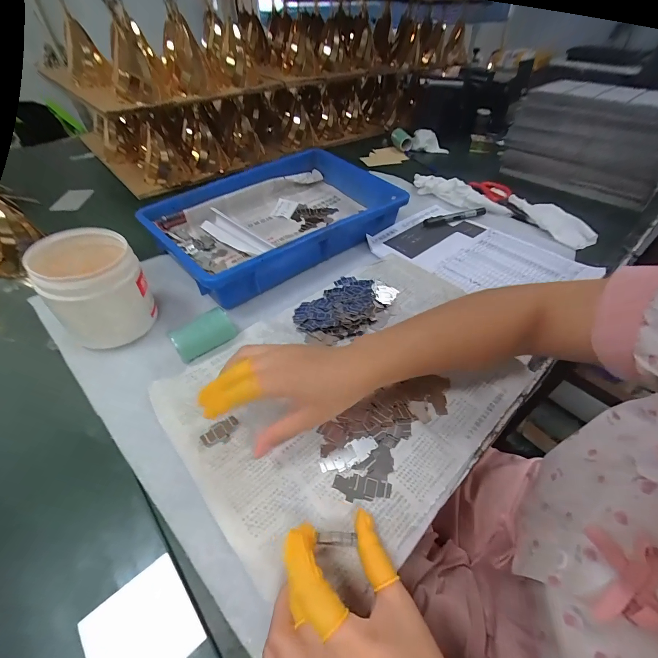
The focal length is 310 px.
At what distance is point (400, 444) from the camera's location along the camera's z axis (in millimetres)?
298

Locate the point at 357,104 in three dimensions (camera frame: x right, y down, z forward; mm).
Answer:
(80, -624, 873)

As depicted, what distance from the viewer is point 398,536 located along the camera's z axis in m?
0.25

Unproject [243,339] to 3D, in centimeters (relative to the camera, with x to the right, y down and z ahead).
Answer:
(-10.4, 1.2, 38.1)

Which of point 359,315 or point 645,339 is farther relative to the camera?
point 359,315

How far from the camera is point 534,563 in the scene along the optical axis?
22.1 cm

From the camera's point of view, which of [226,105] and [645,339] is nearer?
[645,339]

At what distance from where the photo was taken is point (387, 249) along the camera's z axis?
50.2cm

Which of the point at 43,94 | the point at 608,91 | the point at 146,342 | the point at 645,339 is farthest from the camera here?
the point at 43,94

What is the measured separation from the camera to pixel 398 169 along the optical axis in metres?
0.74

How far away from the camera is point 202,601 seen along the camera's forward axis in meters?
0.23

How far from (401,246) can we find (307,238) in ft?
0.57

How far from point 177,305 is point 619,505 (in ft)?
1.53

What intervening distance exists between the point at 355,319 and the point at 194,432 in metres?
0.22

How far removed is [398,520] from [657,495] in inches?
6.44

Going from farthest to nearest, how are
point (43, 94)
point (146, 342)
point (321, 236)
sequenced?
point (43, 94) → point (321, 236) → point (146, 342)

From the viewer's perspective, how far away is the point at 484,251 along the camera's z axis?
0.51 m

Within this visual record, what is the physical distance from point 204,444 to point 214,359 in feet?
0.32

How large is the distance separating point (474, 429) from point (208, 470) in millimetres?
254

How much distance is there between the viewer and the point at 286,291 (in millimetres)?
441

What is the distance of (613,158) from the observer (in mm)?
592

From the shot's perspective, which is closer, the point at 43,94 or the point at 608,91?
the point at 608,91

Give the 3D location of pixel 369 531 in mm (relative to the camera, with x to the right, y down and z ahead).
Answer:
(29, 146, 226)
